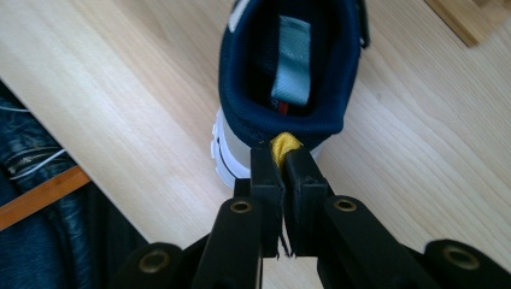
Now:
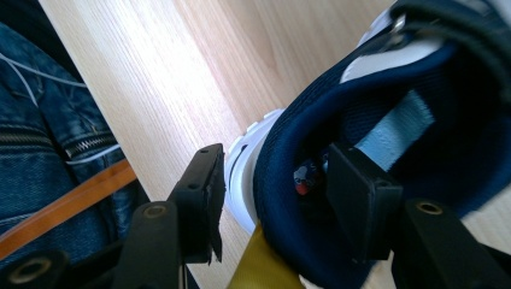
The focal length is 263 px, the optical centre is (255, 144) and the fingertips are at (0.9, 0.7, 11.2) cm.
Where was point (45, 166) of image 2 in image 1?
out of view
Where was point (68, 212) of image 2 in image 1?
[12, 219]
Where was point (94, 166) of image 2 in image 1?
[38, 178]
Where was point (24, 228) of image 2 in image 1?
out of view
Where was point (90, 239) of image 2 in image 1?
[40, 244]
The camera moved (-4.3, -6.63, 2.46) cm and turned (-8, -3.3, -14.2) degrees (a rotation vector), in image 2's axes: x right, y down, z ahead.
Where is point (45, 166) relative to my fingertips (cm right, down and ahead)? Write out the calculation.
Match in image 1: out of view, so can't triangulate
Estimated depth ≈ 18.1 cm
Right of the camera ≈ -14.6 cm
Down from the camera ≈ 1.6 cm
From the fingertips = (right, down, depth) − fingertips = (-14.6, 1.6, 18.1) − (0.9, 0.7, 11.2) = (-15.5, 0.9, 6.9) cm
Would closing now pinch that exact spot? no
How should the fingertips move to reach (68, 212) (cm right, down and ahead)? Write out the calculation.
Match in image 1: (12, 219)
Lens distortion: small
With the camera's turn undone = (12, 219) rotated by (8, 3.3, 14.2) degrees = (36, 123)
Disparity in y = 123 − 212 = -89 px
Pixels from centre = 123 − 144 = -21 px
Depth = (focal length × move down − pixels from centre × move ahead) / disparity = (263 × (-6.63) − (-21) × 2.46) / (-89) = (-1743.69 − (-51.66)) / (-89) = -1692.03 / (-89) = 19.0 cm
Right of the camera ≈ -13.7 cm
Down from the camera ≈ 5.0 cm
From the fingertips = (right, down, depth) − fingertips = (-13.7, 5.0, 19.0) − (0.9, 0.7, 11.2) = (-14.6, 4.3, 7.8) cm
Would closing now pinch that exact spot? no
